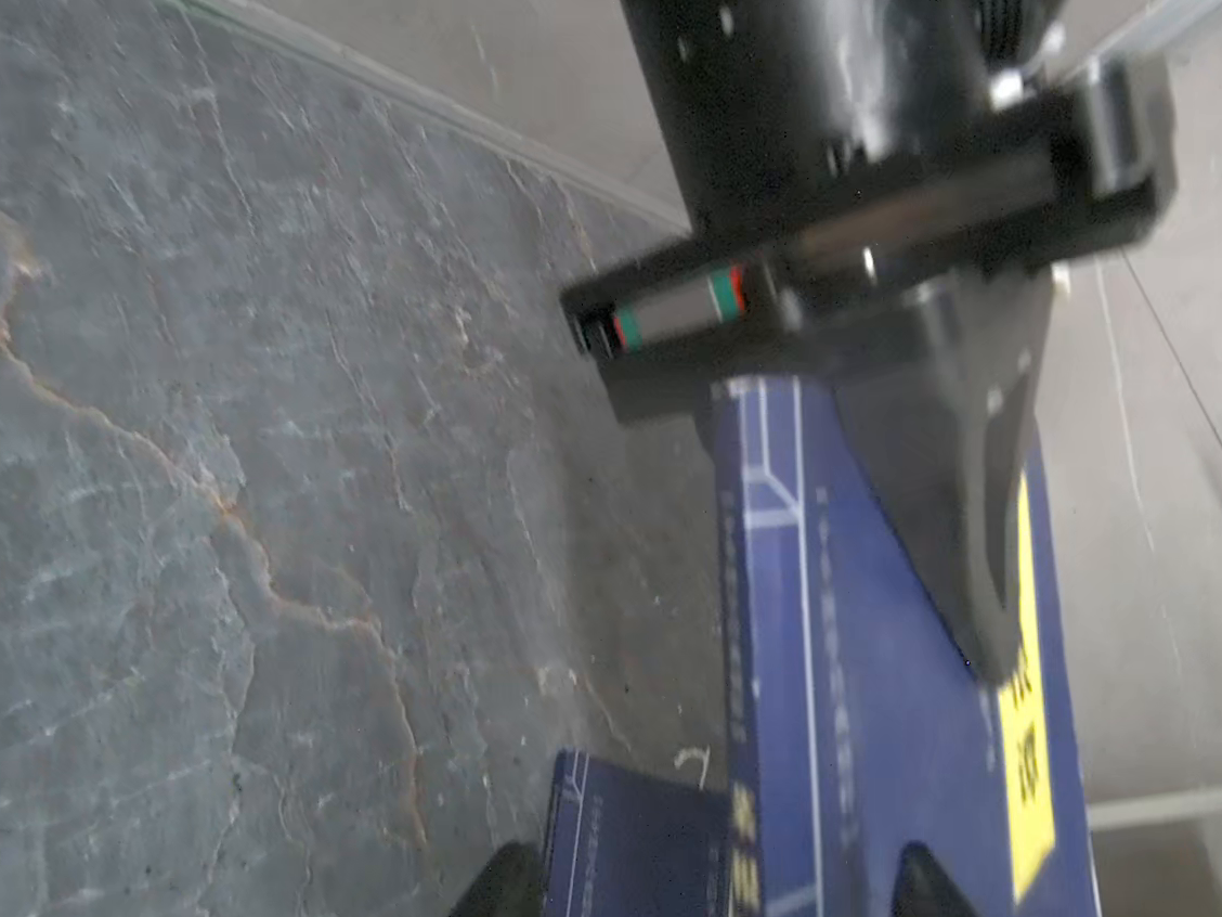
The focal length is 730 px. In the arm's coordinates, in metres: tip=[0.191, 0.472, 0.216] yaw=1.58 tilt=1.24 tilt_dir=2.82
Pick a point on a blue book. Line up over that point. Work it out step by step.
Blue book: pixel (883, 752)
Going straight down, the gripper lands at: (707, 875)
Error right in the image: about 0.022 m
Error up in the image: about 0.016 m
Image right, in the arm's axes = (cos(yaw), sin(yaw)) = (cos(1.58), sin(1.58)) = (-0.009, 1.000)
Image up, in the arm's axes = (-sin(yaw), cos(yaw)) = (-1.000, -0.009)
Move = error right * image right + error up * image up = 0.022 * (-0.009, 1.000) + 0.016 * (-1.000, -0.009) = (-0.016, 0.022) m
Target = tip + move = (0.191, 0.472) + (-0.016, 0.022) = (0.175, 0.494) m
Distance to move = sqrt((-0.016)^2 + 0.022^2) = 0.027 m
Lined up to begin with (within 0.02 m)? 0.027 >= 0.02, so no
